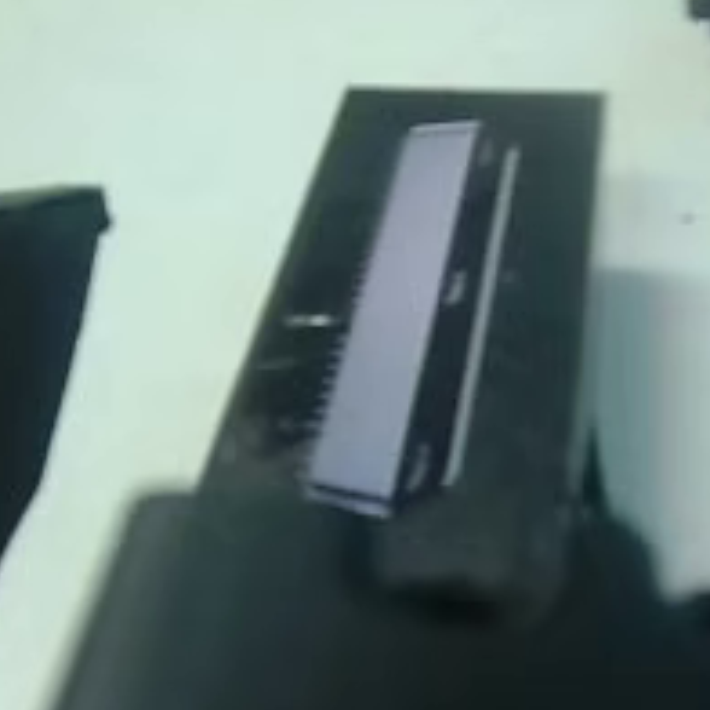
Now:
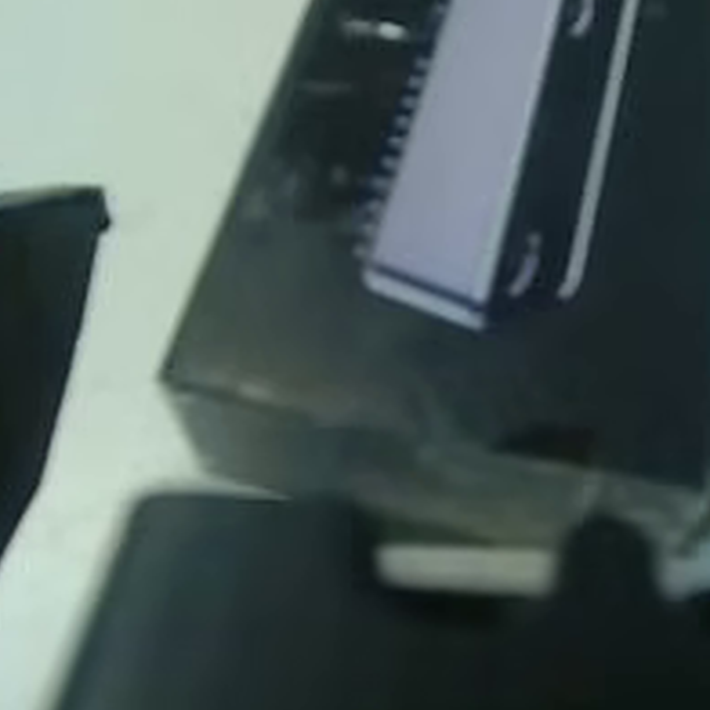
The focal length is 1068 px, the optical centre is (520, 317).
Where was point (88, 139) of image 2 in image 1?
[113, 433]
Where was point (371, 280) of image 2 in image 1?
[301, 496]
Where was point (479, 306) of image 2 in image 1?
[381, 503]
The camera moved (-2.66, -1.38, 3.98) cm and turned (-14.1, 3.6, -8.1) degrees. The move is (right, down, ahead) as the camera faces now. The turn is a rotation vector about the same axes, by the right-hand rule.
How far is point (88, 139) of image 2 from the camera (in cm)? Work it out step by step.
Match in image 1: (113, 433)
Lens distortion: small
Without the rotation = (113, 433) rotated by (14.1, -3.6, 8.1) degrees = (35, 103)
Disparity in x = 35 − 88 = -53 px
Pixels from centre = 35 − 520 = -485 px
Depth = (focal length × move right − pixels from centre × move ahead) / disparity = (1068 × (-2.66) − (-485) × 3.98) / (-53) = (-2840.88 − (-1930.3)) / (-53) = -910.58 / (-53) = 17.2 cm
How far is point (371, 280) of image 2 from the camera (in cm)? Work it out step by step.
Match in image 1: (301, 496)
Lens distortion: small
Without the rotation = (301, 496) rotated by (14.1, -3.6, 8.1) degrees = (227, 195)
Disparity in x = 227 − 371 = -144 px
Pixels from centre = 227 − 520 = -293 px
Depth = (focal length × move right − pixels from centre × move ahead) / disparity = (1068 × (-2.66) − (-293) × 3.98) / (-144) = (-2840.88 − (-1166.14)) / (-144) = -1674.74 / (-144) = 11.6 cm
